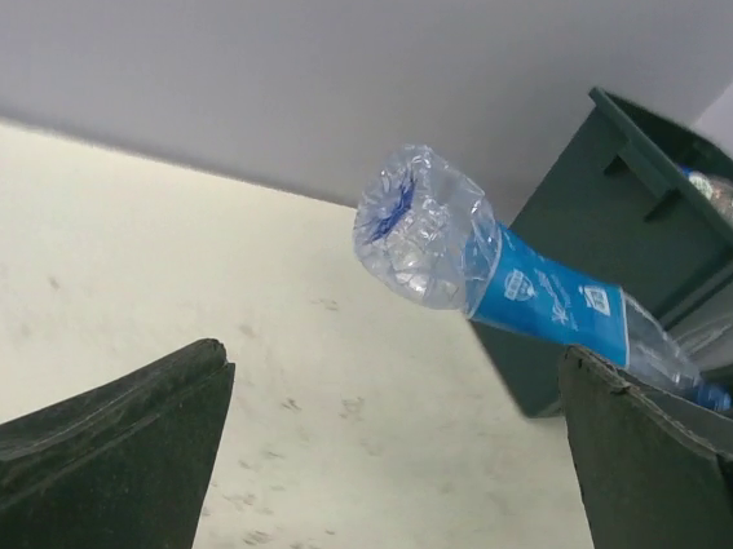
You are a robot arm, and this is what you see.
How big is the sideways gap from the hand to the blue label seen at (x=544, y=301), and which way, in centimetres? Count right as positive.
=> 5.6
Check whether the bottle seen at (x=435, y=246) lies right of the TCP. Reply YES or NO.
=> YES
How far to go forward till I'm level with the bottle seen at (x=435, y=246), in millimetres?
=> 68
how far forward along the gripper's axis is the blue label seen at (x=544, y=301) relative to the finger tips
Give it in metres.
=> 0.050
